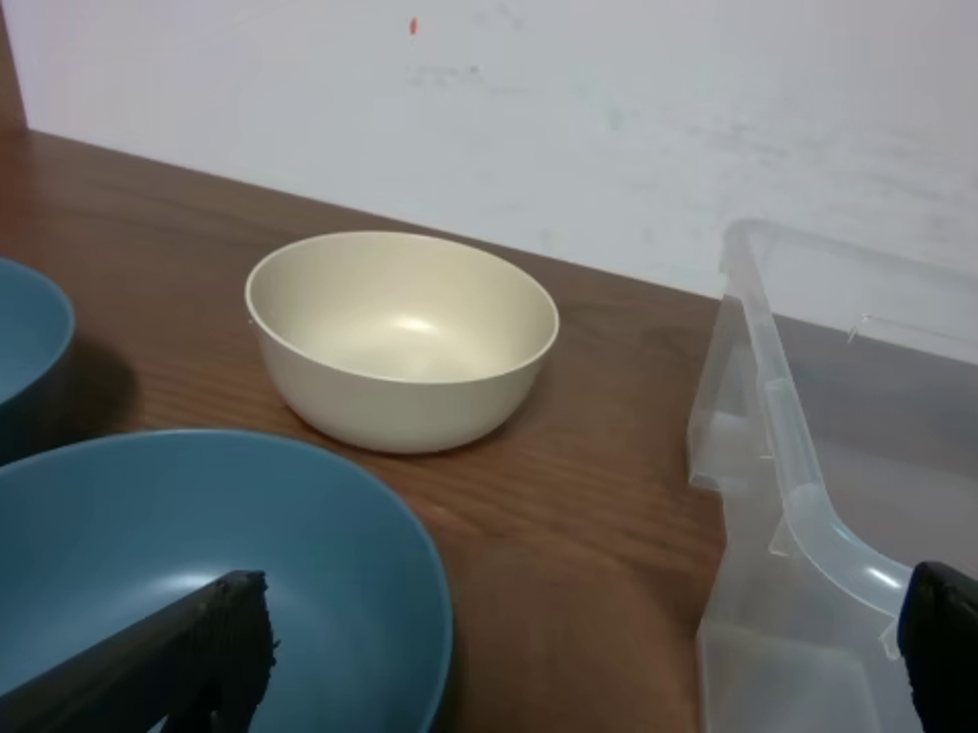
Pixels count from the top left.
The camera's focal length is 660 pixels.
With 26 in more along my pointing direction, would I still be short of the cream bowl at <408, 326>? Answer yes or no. no
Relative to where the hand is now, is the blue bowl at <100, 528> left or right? left
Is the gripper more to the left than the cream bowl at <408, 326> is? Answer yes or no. no
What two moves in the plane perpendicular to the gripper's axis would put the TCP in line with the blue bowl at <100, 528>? left: 6.9 in and down: 3.5 in
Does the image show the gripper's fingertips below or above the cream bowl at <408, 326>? below
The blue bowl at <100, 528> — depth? 9.7 in
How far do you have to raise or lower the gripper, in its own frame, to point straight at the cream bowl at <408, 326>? down: 3.8 in
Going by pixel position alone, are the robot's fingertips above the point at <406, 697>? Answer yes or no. yes
